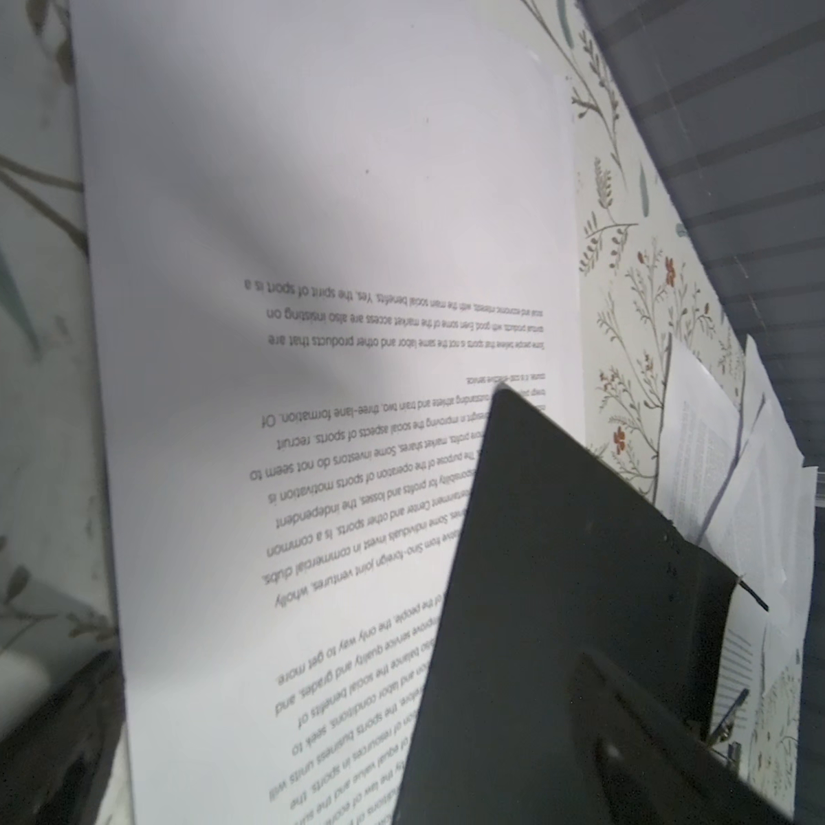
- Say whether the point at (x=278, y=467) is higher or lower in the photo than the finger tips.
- In the photo, the point at (x=278, y=467) appears higher than the finger tips.
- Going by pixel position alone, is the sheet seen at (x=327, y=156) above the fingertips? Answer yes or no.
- Yes.
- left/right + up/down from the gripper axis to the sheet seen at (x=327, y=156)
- It's 0.3 cm left and 9.0 cm up.
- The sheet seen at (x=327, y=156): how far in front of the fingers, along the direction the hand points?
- Estimated 8.7 cm.
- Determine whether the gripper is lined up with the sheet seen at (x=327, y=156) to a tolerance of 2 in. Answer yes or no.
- no
